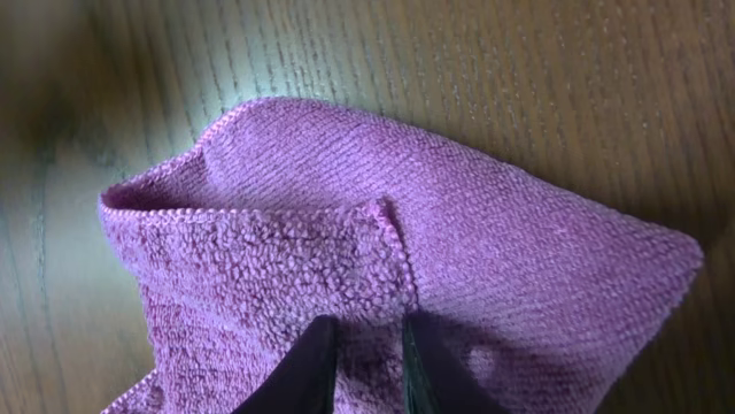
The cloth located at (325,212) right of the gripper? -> No.
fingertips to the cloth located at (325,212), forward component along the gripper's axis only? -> 1.7 cm.
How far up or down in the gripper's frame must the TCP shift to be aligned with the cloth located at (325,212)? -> 2.8 cm up.
